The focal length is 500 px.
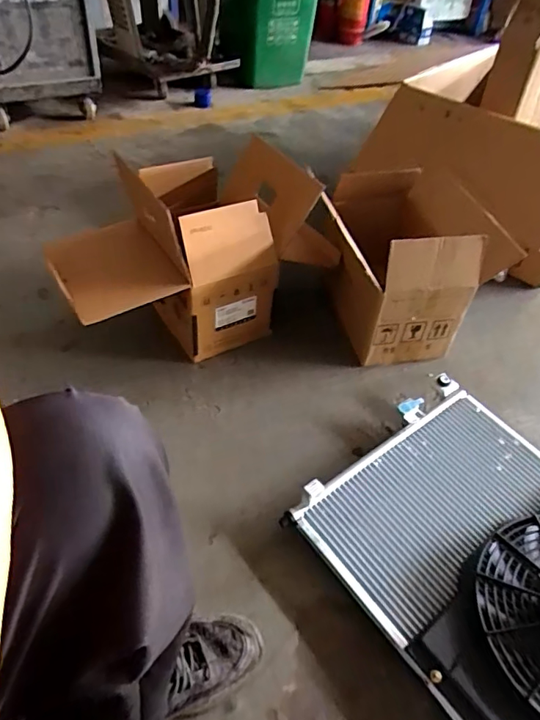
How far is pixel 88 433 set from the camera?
303 mm

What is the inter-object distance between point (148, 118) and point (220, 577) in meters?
1.553

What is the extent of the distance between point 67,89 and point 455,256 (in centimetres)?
138.0

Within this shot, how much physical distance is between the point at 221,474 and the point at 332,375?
1.025 feet

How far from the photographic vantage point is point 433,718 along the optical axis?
60.5 centimetres

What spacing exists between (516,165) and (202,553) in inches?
39.09

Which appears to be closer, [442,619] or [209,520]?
[442,619]

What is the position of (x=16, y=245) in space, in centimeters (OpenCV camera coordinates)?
(-60.4, -27.4, 119.8)

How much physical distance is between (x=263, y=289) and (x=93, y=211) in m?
0.646

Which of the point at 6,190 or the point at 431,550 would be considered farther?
the point at 6,190

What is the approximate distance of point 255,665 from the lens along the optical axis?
64.2cm

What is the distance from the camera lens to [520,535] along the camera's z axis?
73.3 centimetres

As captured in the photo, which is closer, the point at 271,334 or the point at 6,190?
the point at 271,334

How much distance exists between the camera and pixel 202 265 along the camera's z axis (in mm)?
874

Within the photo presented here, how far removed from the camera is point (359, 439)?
91.5cm

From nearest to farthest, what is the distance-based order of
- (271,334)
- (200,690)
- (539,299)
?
(200,690) → (271,334) → (539,299)

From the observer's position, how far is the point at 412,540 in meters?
0.746

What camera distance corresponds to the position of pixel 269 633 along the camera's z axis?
68.1 cm

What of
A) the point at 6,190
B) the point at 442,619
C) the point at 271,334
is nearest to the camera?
the point at 442,619

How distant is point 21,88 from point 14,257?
2.396 ft

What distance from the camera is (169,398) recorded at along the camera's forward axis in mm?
945

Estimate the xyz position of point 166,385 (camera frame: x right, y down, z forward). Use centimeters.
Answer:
(-19.9, 4.9, 96.4)

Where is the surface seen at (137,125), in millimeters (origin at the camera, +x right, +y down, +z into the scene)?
(-452, -800, 1717)
